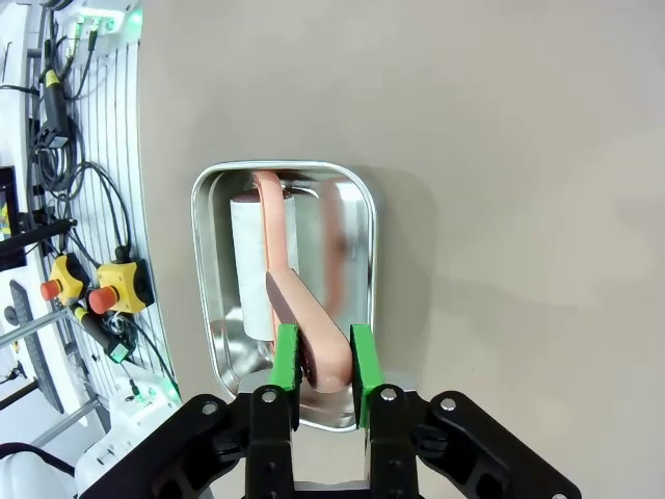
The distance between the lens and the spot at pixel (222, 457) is 0.09 meters.
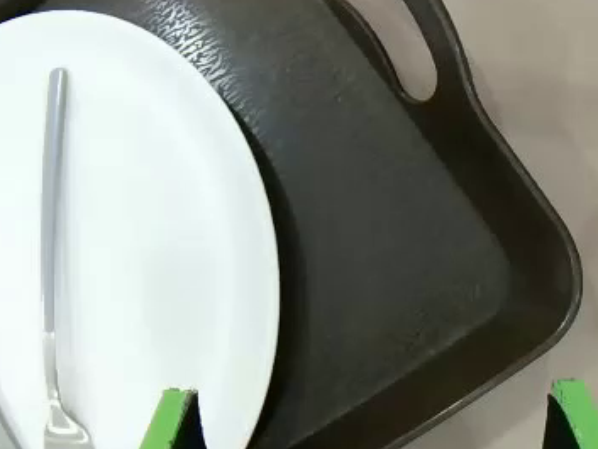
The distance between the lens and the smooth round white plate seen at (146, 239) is 0.25 meters.
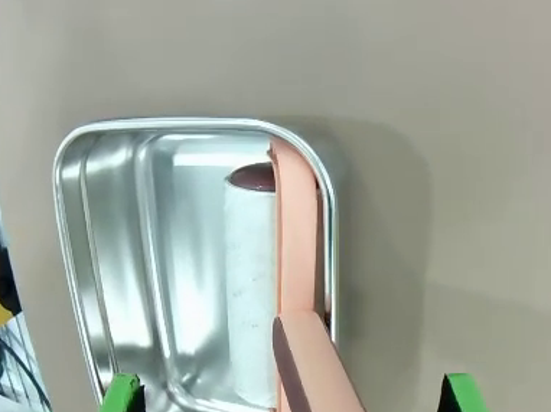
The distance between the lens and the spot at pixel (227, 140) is 0.24 meters.
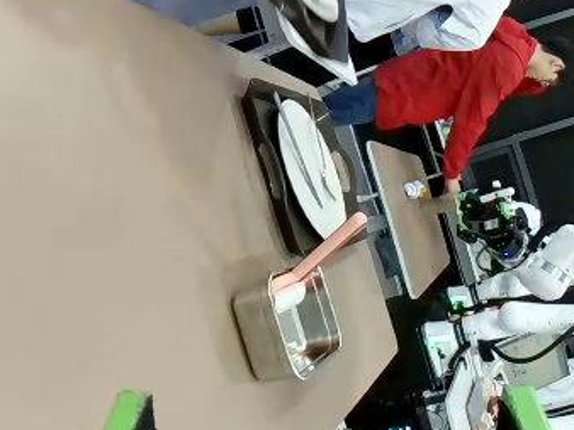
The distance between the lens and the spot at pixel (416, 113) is 2.27 meters.
